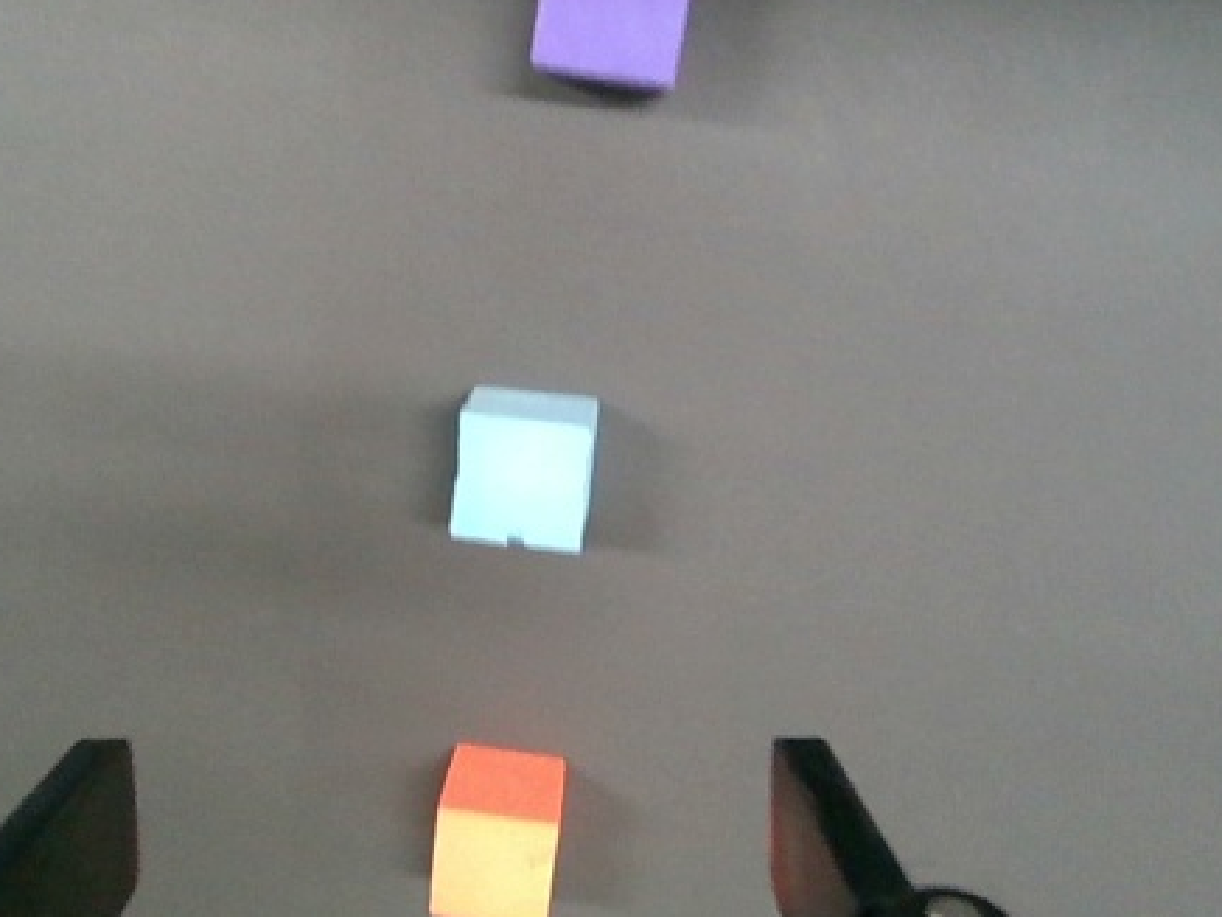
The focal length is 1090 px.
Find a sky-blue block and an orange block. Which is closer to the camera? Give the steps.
Sky-blue block: pixel (525, 480), depth ≈ 48.7 cm
Orange block: pixel (500, 817), depth ≈ 54.0 cm
Depths: 48.7 < 54.0
Closer: sky-blue block
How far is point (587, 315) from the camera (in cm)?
52.9
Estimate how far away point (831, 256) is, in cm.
51.1
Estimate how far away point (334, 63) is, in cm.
51.6
